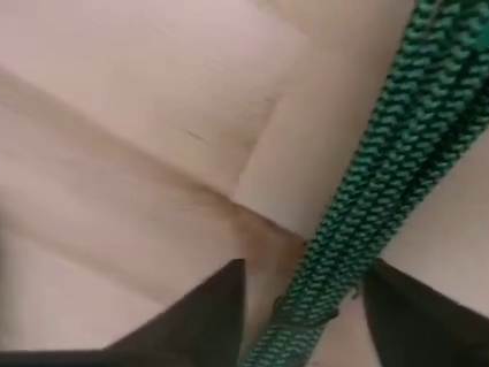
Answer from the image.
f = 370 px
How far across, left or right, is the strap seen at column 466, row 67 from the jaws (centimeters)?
Right by 2.4 centimeters
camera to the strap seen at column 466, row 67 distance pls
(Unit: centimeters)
6.6 centimeters
